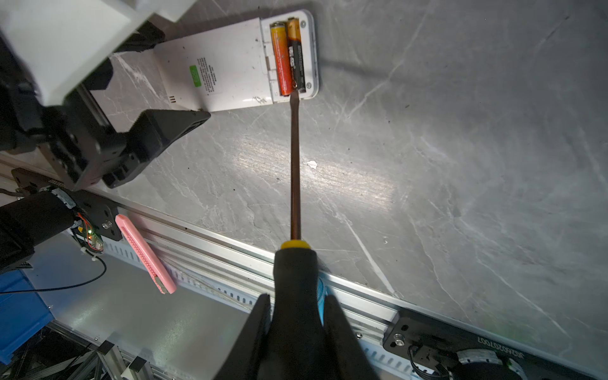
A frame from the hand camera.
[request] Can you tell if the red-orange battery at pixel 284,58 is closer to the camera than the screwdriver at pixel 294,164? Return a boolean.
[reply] false
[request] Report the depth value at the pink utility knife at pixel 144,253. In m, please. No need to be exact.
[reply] 0.32 m from the camera.
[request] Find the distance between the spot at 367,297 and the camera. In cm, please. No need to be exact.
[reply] The spot at 367,297 sits about 25 cm away.
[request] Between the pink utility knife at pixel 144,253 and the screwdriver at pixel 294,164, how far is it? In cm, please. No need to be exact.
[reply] ~32 cm
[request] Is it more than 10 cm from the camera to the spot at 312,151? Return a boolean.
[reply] true
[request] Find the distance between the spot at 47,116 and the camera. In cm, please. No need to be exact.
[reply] Estimated at 10 cm.
